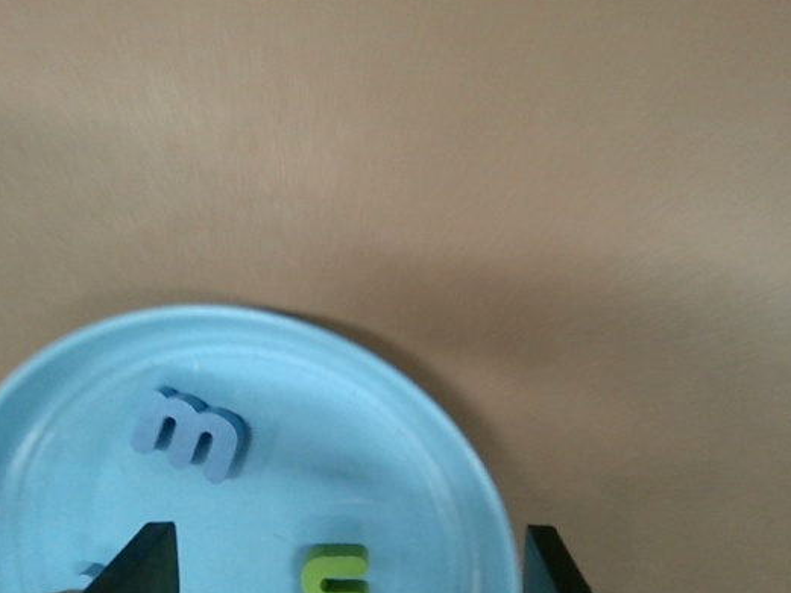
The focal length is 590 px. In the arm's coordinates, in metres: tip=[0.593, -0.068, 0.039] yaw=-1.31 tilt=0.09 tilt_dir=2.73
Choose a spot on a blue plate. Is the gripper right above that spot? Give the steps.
Blue plate: pixel (354, 420)
Where the gripper would land: (365, 489)
Error right in the image ~ -0.003 m
Error up in the image ~ 0.027 m
Image right, in the arm's axes = (cos(yaw), sin(yaw)) = (cos(-1.31), sin(-1.31)) = (0.258, -0.966)
Image up, in the arm's axes = (-sin(yaw), cos(yaw)) = (0.966, 0.258)
Move = error right * image right + error up * image up = -0.003 * (0.258, -0.966) + 0.027 * (0.966, 0.258) = (0.025, 0.010) m
Goal = tip + move = (0.593, -0.068) + (0.025, 0.010) = (0.618, -0.058) m
Distance to move = sqrt(0.025**2 + 0.010**2) = 0.027 m
Lined up (within 0.02 m)? 0.027 >= 0.02, so no
